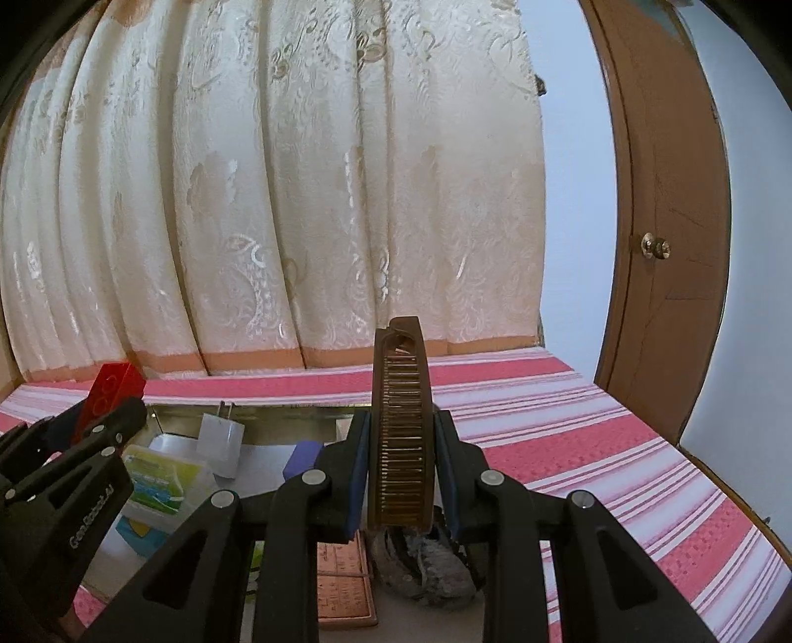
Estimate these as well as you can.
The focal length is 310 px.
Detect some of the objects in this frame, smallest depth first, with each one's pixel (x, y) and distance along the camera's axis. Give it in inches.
1. purple block: [303, 458], 7.6 in
2. white power adapter: [220, 439], 8.1 in

